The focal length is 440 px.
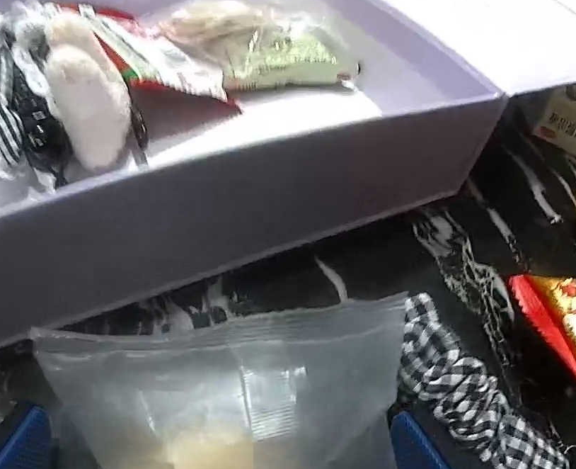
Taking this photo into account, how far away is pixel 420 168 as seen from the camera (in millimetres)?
165

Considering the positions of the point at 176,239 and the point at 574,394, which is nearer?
the point at 176,239

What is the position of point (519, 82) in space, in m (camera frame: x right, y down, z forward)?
(0.104, -0.068, 0.165)

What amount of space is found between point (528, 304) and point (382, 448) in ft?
0.25

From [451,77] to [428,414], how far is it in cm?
14.4

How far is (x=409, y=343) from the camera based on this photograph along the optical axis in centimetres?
11.7

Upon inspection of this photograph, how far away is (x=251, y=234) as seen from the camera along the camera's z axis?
0.469ft

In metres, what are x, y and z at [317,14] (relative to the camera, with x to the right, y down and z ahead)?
(0.023, -0.137, 0.247)

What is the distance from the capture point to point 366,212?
169mm

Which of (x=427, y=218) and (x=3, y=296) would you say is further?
(x=427, y=218)

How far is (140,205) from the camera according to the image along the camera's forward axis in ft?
0.35

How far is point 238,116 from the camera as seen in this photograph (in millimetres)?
204

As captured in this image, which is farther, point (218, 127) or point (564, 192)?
point (564, 192)

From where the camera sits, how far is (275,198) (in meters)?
0.13

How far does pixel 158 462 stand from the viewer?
0.343ft

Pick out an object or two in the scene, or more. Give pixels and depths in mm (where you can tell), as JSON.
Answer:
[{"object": "clear plastic packet", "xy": [219, 441]}, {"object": "lavender box", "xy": [190, 222], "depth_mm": 122}]

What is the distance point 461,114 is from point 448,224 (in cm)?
5.6

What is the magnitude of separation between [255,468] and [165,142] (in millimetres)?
139
